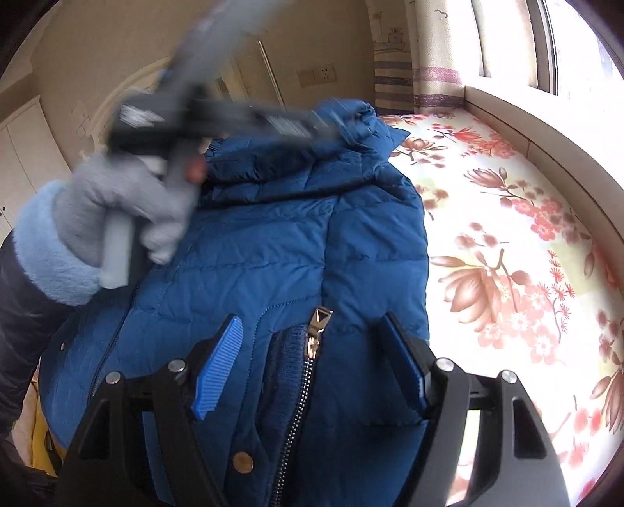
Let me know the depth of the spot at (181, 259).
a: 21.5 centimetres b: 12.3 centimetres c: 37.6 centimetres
a: 21.5 centimetres
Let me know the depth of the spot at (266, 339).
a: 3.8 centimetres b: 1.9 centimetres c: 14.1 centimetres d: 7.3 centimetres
c: 14.1 centimetres
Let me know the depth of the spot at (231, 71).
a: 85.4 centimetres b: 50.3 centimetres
a: 85.4 centimetres
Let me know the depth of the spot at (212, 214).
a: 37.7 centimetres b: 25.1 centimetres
b: 25.1 centimetres
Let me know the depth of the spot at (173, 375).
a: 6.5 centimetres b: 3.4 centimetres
a: 6.5 centimetres
